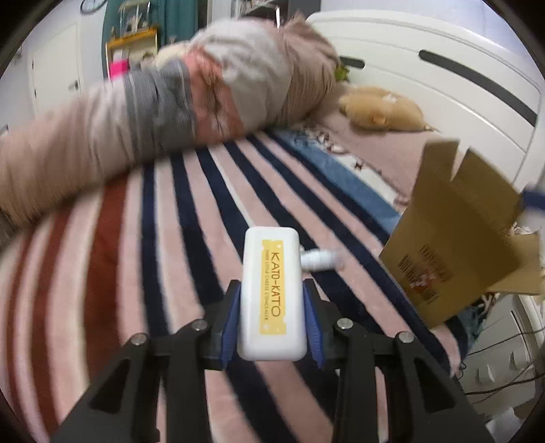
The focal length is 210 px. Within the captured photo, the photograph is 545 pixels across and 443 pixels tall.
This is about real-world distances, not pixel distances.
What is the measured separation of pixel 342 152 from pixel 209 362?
54.0 centimetres

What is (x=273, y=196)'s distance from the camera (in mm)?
360

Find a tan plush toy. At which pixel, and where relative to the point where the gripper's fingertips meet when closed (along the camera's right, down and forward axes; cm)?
[382,109], offset (27.7, -33.9, 27.5)

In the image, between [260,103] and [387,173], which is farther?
[260,103]

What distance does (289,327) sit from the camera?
9.5 centimetres

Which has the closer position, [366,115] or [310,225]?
[310,225]

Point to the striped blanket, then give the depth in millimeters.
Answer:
(177, 245), 275 millimeters

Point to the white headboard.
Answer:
(443,75)

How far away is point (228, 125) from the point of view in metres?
0.467

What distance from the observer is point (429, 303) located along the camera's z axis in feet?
0.632

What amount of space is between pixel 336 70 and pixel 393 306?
719 millimetres

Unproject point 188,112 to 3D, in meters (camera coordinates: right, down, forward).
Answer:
(-0.188, -0.268, 0.392)

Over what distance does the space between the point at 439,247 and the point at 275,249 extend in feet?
0.597

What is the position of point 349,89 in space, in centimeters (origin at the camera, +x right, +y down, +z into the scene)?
(29.4, -53.4, 61.9)

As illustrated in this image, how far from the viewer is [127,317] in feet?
0.626

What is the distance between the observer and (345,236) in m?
0.302

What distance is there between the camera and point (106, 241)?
267 millimetres

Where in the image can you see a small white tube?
(318, 260)

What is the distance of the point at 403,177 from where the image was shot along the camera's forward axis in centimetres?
36.3

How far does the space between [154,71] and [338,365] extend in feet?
1.957

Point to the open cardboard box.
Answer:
(456,235)

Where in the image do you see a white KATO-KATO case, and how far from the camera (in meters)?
[273, 293], 0.106 meters

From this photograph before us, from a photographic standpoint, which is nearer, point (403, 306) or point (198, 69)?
point (403, 306)
